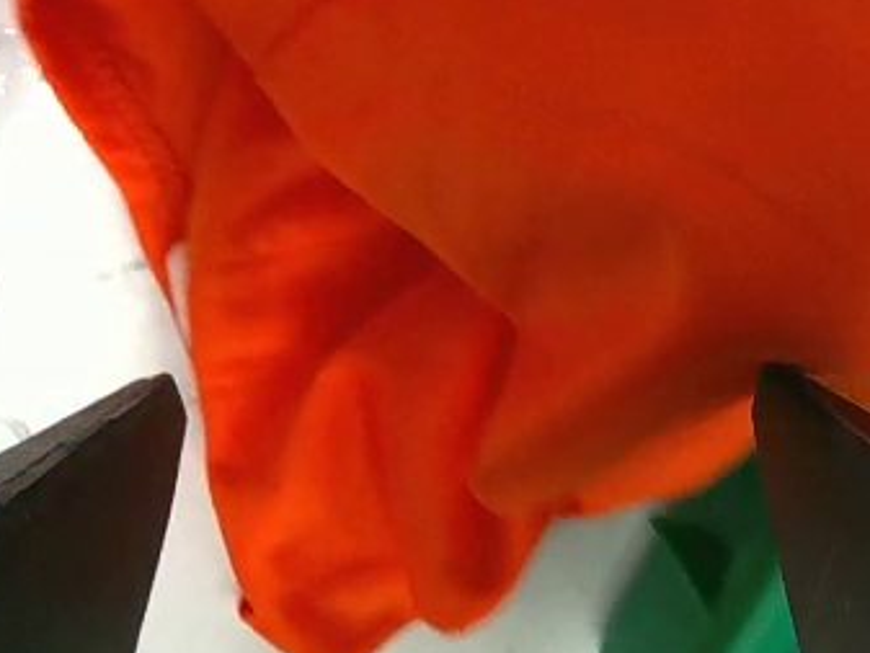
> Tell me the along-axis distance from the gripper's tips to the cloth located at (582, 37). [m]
about 0.030 m
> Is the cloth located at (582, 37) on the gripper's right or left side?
right
